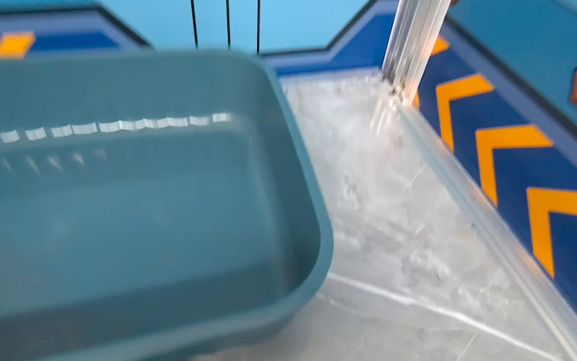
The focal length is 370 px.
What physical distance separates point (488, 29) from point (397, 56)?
0.124m

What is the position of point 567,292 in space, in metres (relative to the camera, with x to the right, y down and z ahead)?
(0.254, 0.095, 0.335)

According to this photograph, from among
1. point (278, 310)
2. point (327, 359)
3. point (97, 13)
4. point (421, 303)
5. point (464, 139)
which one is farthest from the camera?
point (464, 139)

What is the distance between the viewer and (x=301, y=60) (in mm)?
475

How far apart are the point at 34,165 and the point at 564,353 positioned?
1.410 ft

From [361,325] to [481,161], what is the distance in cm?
25.4

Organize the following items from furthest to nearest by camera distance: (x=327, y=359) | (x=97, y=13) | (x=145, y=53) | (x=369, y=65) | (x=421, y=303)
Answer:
(x=369, y=65)
(x=97, y=13)
(x=145, y=53)
(x=421, y=303)
(x=327, y=359)

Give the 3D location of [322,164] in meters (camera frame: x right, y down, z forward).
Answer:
(0.033, -0.015, 0.355)

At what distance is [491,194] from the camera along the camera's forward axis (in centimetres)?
40.4

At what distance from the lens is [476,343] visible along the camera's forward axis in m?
0.255

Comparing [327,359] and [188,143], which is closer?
[327,359]

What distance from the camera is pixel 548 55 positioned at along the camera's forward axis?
323 millimetres

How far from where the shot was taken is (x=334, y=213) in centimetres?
31.7

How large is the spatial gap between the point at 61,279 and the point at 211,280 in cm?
10.2

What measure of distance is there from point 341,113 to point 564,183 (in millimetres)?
215

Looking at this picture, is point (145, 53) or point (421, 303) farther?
point (145, 53)

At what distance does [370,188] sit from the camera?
34.0cm

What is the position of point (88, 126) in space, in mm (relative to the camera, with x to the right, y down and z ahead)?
(-186, -47, 340)

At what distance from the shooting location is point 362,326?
0.836 ft

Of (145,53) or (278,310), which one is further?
(145,53)

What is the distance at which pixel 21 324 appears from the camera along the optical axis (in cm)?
23.1

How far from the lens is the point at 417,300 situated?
0.891 feet

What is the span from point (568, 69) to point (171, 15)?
37.8 cm
